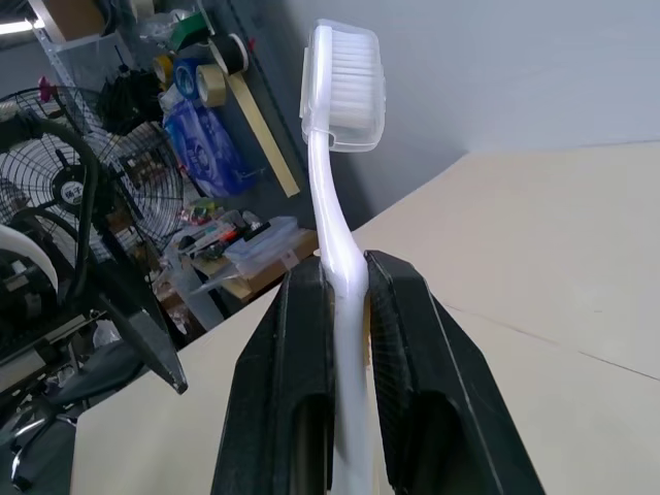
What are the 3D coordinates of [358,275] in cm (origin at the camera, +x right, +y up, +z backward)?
(0.7, -0.6, -8.6)

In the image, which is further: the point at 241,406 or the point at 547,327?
the point at 547,327

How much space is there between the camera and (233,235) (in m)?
1.16

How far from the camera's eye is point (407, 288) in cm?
7.4

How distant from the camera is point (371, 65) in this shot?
0.14 metres

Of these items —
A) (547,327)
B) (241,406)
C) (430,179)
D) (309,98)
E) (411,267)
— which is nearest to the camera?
(241,406)

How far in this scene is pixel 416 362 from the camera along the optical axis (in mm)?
60

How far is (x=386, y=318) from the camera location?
0.07 meters

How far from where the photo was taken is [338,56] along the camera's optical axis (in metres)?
0.14

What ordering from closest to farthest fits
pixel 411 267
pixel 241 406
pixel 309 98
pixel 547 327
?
1. pixel 241 406
2. pixel 411 267
3. pixel 309 98
4. pixel 547 327

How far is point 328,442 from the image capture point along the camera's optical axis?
6.1cm

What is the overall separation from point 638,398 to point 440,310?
266mm

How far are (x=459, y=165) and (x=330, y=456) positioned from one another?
82.0 centimetres

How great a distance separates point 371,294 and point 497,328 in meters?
0.32

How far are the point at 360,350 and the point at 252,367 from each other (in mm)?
26

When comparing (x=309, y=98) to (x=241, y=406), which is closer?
(x=241, y=406)

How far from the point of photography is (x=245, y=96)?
3.270ft

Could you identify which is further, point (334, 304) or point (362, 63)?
point (362, 63)

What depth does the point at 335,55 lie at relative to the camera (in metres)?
0.14

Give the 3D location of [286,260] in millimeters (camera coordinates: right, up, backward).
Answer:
(-91, -31, -966)

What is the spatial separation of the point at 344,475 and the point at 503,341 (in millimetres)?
305

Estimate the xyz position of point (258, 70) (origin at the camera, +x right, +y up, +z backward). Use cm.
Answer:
(-15.7, 41.8, -95.9)

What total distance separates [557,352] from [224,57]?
0.92 metres
